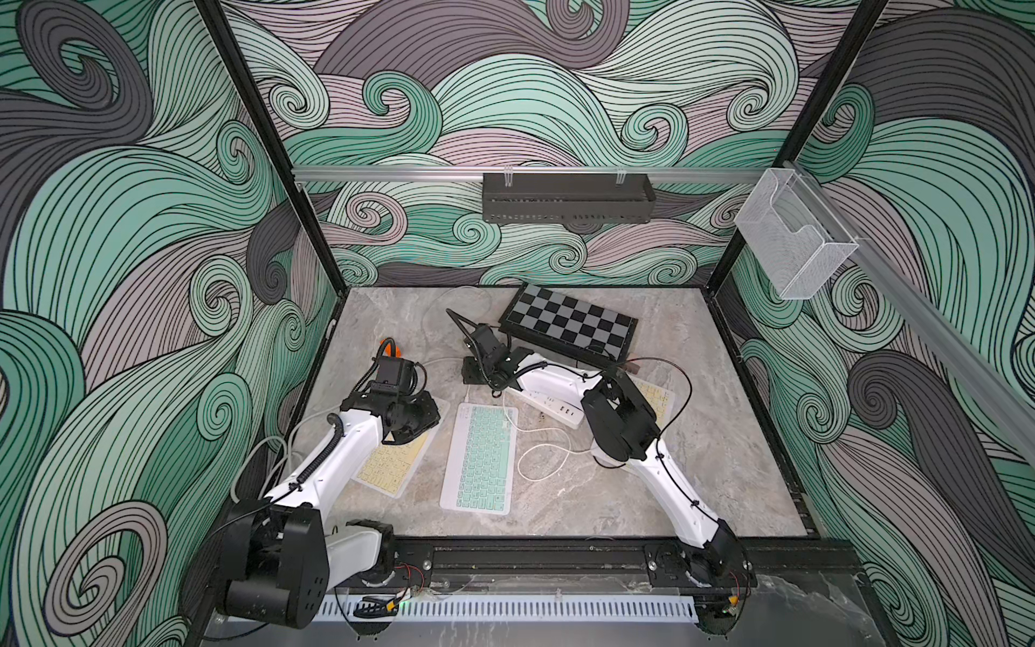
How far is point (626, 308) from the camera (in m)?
1.190
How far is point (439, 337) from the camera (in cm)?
111.8
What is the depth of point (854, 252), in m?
0.739
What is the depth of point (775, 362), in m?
0.999
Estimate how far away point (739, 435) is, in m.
0.929
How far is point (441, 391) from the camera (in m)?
1.002
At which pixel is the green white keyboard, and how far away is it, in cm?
(479, 477), 85.5 cm
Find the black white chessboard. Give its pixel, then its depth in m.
(536, 313), 1.121 m
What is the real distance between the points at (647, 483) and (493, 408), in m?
0.419
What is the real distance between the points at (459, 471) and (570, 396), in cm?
36.8
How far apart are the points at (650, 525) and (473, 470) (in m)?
0.386
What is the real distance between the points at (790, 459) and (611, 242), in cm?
71.4
